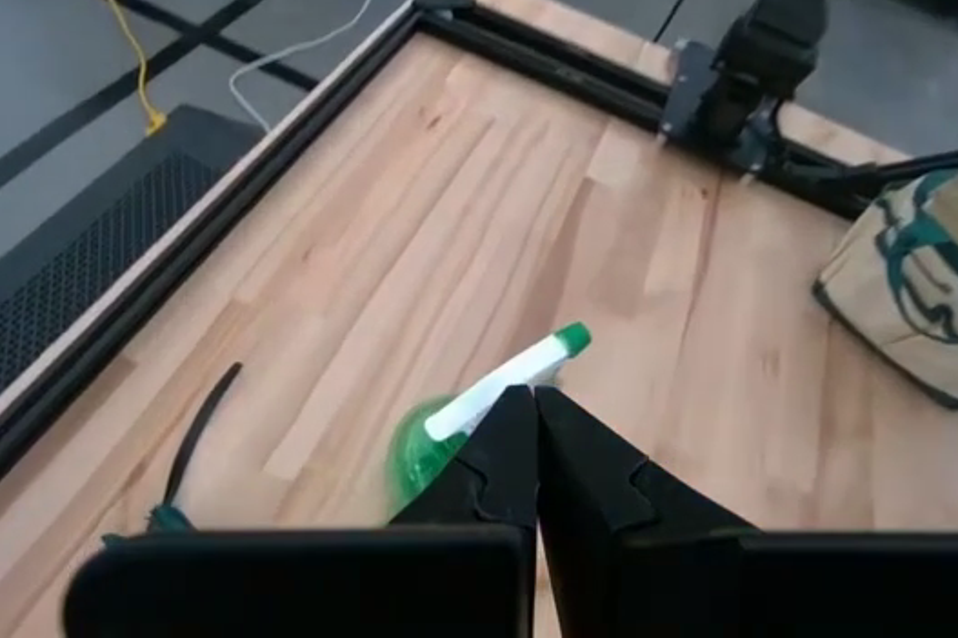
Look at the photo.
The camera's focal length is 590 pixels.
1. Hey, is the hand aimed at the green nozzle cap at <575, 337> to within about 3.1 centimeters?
Nope
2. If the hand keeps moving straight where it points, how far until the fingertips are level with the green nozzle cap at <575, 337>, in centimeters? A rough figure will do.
18 centimeters
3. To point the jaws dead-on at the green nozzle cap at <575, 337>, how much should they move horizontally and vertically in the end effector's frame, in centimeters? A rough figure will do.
Right 4 centimeters; down 6 centimeters
